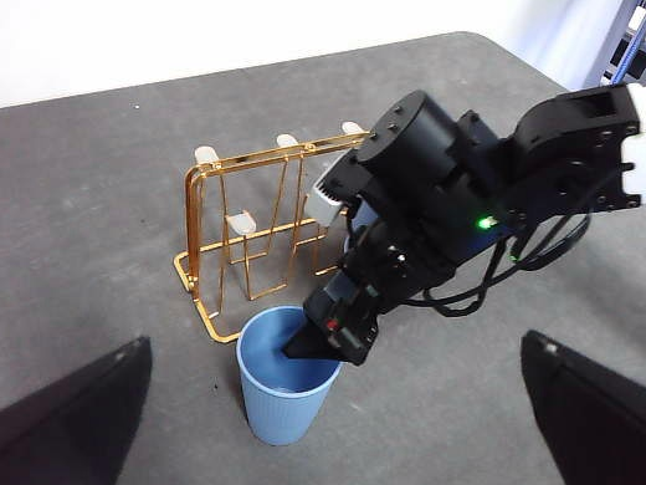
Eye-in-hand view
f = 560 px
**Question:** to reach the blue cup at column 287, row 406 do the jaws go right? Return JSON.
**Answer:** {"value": false}

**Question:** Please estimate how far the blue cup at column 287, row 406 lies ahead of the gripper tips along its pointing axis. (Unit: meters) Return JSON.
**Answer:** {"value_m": 0.240}

